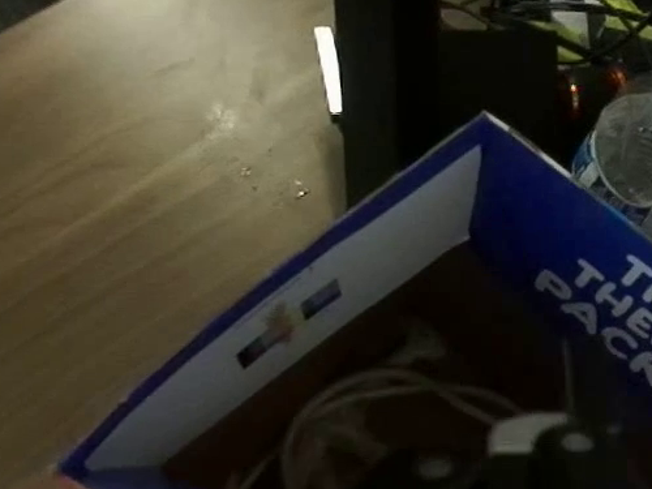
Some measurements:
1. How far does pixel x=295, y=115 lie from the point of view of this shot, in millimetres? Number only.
572
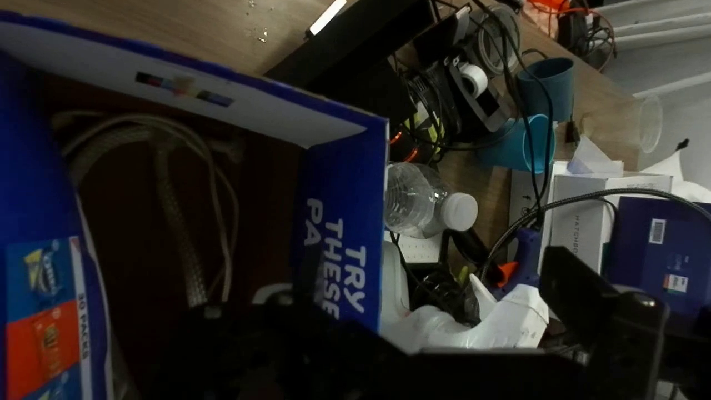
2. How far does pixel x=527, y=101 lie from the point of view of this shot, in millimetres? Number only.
607
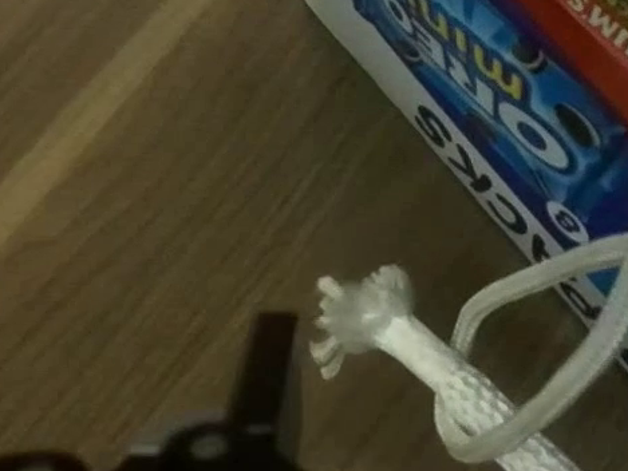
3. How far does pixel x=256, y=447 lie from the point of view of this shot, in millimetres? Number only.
119
